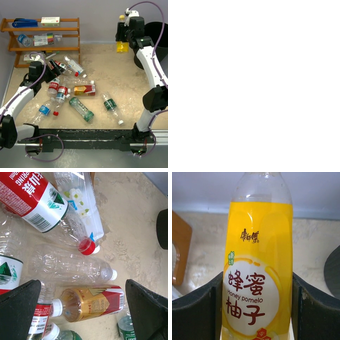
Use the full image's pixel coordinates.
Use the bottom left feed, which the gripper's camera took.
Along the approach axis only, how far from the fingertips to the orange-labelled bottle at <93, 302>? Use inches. 1.9 in
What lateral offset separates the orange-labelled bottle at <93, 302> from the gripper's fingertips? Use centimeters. right: 1.5 cm
